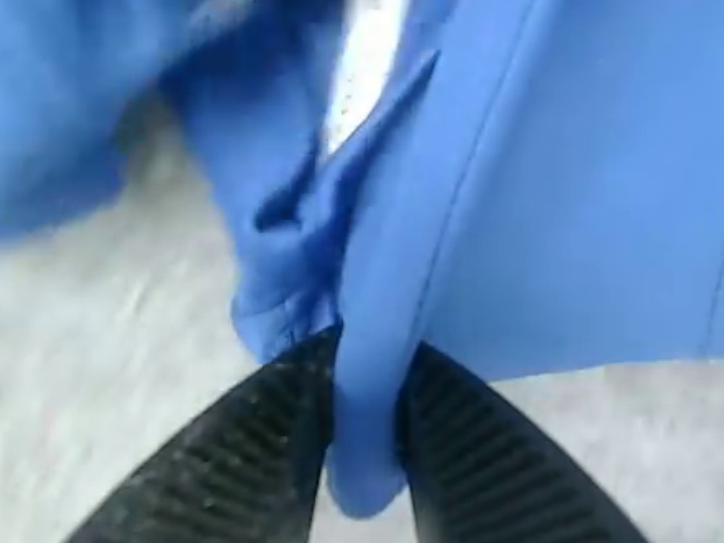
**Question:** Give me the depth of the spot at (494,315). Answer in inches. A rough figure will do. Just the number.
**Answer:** 6

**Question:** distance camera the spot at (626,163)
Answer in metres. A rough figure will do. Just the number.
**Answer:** 0.13

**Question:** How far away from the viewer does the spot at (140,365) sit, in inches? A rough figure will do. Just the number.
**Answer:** 7

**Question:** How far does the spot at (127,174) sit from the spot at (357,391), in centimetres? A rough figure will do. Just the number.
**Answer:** 6

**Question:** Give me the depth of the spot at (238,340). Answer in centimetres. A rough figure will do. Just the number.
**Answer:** 17

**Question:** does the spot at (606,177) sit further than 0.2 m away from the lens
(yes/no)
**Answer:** no

